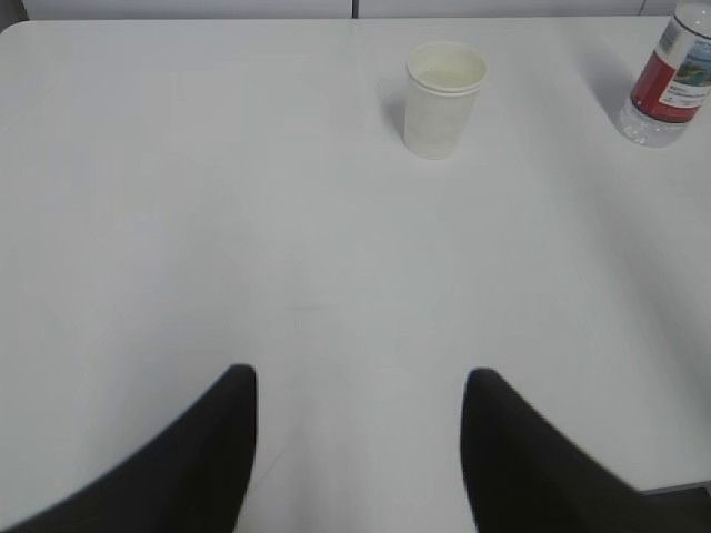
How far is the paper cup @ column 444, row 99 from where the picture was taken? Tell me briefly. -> The estimated depth of the paper cup @ column 444, row 99 from the camera is 45.6 cm.
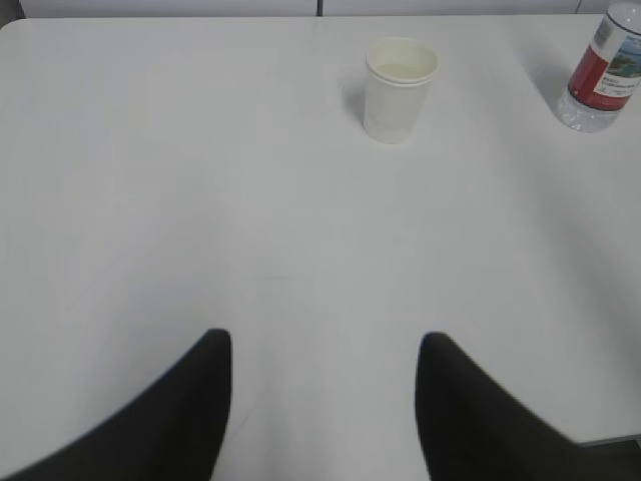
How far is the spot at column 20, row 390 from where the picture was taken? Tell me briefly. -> The estimated depth of the spot at column 20, row 390 from the camera is 33.7 cm.
